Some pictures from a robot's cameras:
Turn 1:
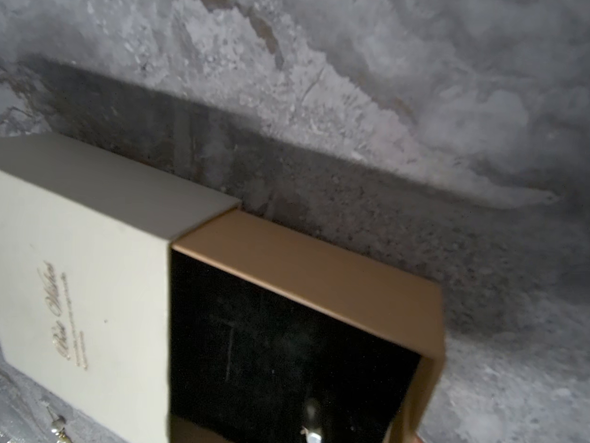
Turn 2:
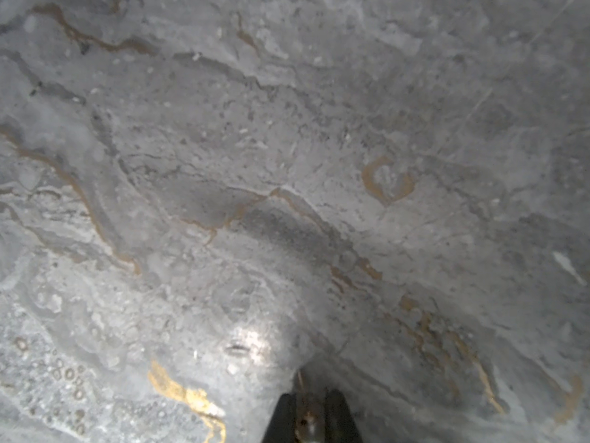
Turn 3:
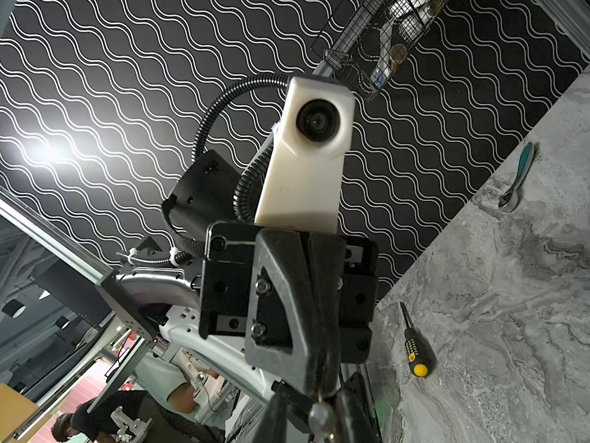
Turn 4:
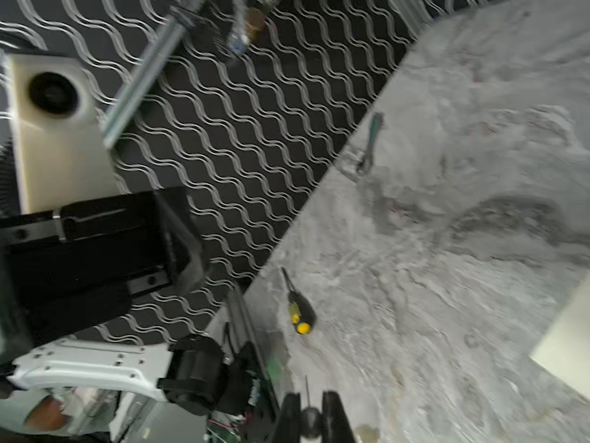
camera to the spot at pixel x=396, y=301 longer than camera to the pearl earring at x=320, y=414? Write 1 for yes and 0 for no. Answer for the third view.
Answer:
1
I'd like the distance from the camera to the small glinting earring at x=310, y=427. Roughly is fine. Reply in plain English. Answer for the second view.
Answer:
The camera is 95 mm from the small glinting earring at x=310, y=427.
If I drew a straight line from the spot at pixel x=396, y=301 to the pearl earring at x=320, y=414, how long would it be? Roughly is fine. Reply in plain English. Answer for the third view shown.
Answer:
approx 609 mm
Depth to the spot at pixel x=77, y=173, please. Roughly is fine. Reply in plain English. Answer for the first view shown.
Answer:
109 mm.
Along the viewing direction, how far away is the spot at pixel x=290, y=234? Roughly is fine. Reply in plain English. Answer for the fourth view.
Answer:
About 722 mm.
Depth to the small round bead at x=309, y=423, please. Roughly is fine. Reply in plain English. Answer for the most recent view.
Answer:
It's 77 mm away.
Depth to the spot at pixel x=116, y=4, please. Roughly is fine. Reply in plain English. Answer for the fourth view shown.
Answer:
I'd estimate 566 mm.
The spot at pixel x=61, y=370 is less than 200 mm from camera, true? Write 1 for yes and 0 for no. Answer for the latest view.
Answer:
0
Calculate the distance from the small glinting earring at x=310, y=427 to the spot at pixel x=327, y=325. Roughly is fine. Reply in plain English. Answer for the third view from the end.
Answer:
Just about 30 mm.
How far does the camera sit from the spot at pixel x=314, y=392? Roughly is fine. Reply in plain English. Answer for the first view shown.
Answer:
91 mm or so.
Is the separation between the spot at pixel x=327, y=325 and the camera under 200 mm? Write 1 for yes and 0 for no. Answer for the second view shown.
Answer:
1
